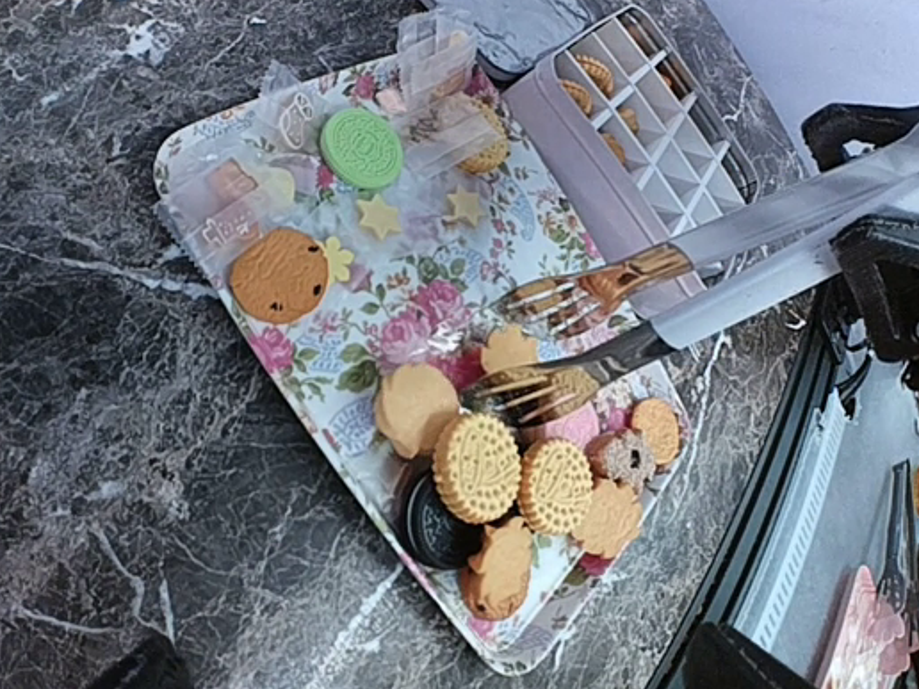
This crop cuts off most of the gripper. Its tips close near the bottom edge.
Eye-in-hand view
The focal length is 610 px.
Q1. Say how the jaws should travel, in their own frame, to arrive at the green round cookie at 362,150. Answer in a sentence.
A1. Head 0.036 meters left, 0.060 meters up and 0.236 meters forward.

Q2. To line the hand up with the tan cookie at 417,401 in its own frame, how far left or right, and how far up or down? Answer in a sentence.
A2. Aligning the claw with the tan cookie at 417,401 in the end effector's frame takes 0.008 meters left and 0.040 meters down.

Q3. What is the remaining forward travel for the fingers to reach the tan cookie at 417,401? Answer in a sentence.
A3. The tan cookie at 417,401 is 0.169 meters ahead.

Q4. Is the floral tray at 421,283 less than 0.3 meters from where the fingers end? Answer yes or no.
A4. yes

